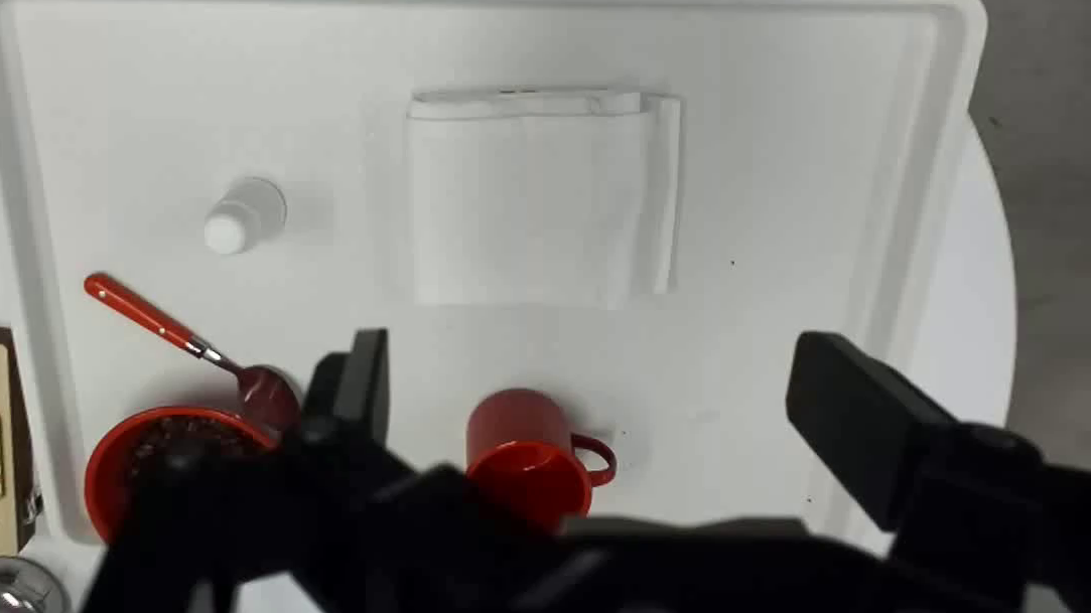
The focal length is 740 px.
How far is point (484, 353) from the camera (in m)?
0.56
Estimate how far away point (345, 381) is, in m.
0.13
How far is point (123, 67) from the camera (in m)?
0.50
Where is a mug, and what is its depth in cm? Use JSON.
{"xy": [529, 472], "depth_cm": 57.5}
